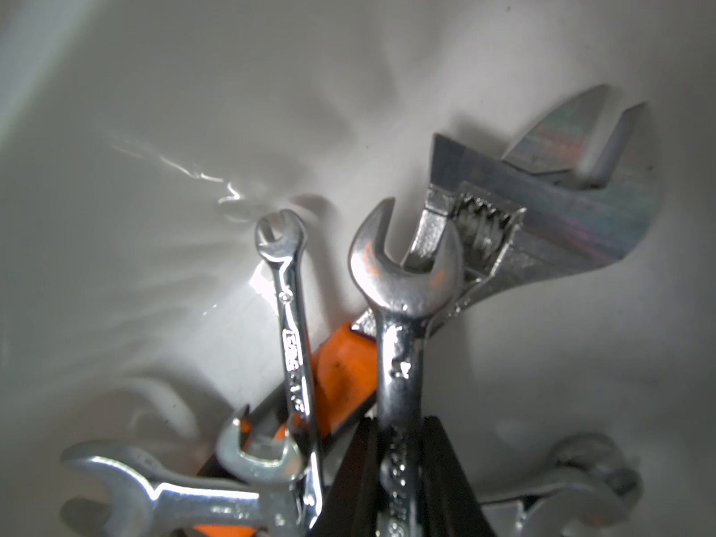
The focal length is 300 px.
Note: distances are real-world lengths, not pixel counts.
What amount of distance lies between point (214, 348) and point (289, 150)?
0.067 m

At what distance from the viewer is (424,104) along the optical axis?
82mm

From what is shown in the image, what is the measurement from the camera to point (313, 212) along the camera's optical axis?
0.094 m

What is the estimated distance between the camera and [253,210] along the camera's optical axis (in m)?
0.097

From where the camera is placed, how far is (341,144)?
88 millimetres

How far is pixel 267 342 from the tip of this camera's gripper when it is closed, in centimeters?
4.8

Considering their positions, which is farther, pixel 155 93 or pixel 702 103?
pixel 155 93

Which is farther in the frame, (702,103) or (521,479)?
(521,479)

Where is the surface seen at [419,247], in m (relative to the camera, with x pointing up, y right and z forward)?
(0.005, 0.017, 0.079)

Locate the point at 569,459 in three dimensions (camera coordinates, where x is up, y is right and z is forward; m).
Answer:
(-0.056, 0.066, 0.089)

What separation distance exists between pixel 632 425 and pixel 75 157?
0.192 meters

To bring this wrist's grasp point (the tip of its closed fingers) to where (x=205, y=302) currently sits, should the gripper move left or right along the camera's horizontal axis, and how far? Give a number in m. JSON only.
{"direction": "left", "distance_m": 0.060}

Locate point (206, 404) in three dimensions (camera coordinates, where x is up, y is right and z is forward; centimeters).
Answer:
(-4.5, -5.3, 11.3)

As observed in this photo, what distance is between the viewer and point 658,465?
0.088 m

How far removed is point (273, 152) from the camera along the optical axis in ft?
0.303

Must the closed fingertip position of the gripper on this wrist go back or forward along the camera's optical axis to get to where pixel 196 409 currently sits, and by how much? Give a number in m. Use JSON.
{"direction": "forward", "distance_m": 0.019}

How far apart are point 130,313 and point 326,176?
0.082 meters

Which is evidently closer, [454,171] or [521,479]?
[454,171]

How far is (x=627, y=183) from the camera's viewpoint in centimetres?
7.2

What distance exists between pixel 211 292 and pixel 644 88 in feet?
0.451

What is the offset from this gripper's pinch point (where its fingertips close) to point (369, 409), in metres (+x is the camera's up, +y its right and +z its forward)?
(0.010, -0.005, -0.004)

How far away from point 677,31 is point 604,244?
5.3cm

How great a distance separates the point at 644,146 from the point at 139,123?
144 millimetres

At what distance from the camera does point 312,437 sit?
0.087 meters

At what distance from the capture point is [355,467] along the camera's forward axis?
0.075 metres
